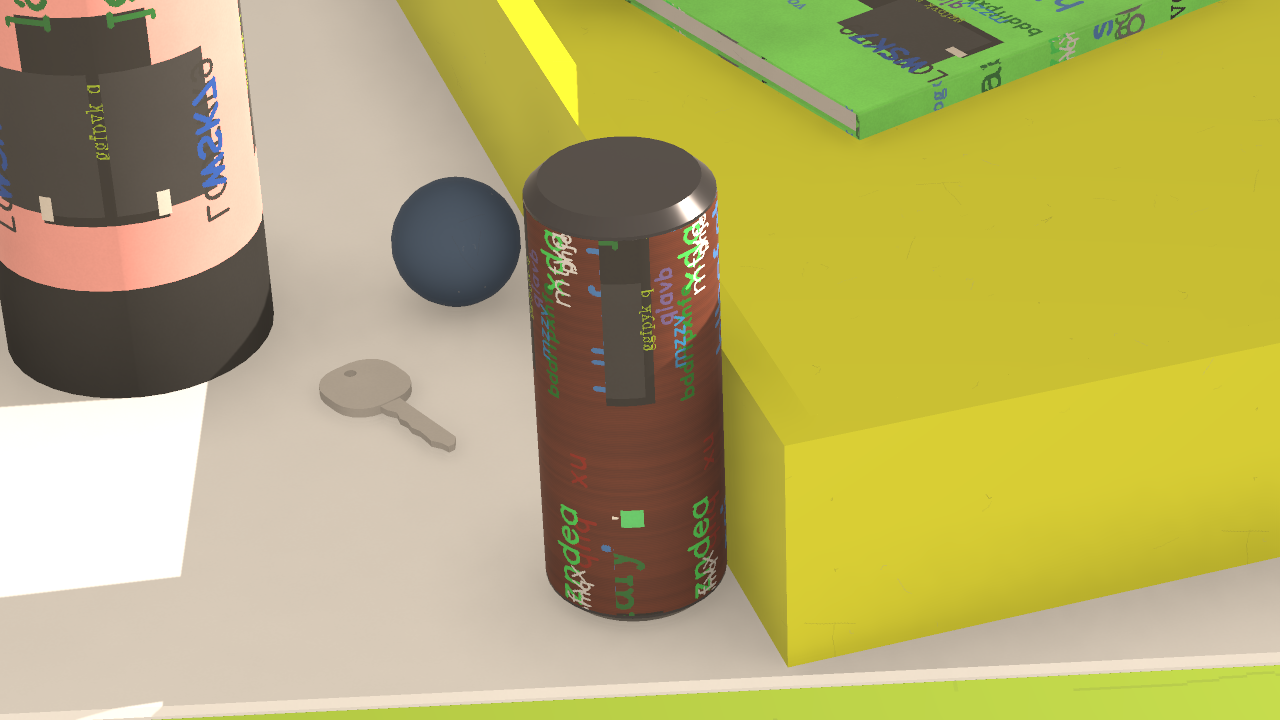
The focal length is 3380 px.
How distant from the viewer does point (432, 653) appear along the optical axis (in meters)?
0.962

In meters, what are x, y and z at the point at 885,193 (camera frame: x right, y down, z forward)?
(0.085, -0.058, 1.170)

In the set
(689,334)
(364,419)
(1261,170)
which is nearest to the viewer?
(689,334)

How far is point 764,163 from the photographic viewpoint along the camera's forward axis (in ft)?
3.907

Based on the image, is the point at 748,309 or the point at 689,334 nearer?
the point at 689,334

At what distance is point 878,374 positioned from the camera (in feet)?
3.517

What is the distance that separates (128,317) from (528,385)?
0.128 m

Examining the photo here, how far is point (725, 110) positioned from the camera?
122.5 cm

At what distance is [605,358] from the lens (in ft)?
3.016

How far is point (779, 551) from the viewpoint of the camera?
0.936 m

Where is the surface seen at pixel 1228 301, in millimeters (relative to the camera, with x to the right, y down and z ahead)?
(192, -19, 1102)

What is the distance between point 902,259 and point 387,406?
186mm

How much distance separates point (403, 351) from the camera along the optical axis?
1.100 meters

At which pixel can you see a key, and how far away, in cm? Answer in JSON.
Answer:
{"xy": [380, 396], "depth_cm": 107.1}

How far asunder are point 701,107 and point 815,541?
33.1 centimetres

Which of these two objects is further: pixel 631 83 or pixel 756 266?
pixel 631 83

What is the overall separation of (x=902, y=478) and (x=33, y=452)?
0.292 meters

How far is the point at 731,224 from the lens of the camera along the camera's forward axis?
1.156m
